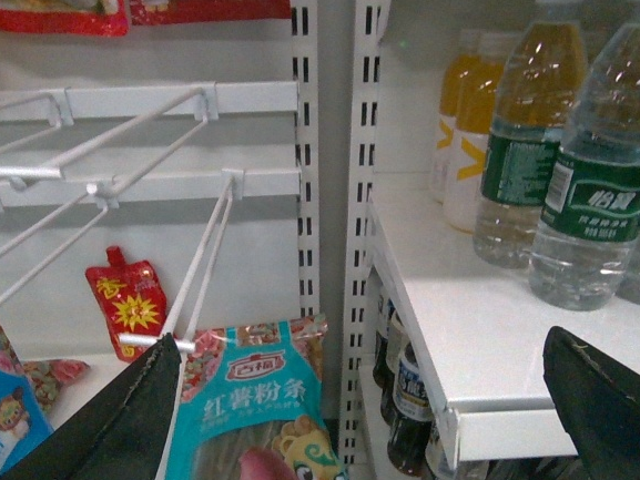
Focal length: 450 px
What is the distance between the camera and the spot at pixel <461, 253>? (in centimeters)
42.9 centimeters.
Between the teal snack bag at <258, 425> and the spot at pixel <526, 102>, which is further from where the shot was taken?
The teal snack bag at <258, 425>.
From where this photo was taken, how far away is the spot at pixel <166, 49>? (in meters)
0.466 meters.
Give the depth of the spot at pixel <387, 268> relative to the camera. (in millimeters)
455 millimeters.
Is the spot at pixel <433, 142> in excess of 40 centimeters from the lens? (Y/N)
Y.
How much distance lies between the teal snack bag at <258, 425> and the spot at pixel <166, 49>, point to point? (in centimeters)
41.4 centimeters.
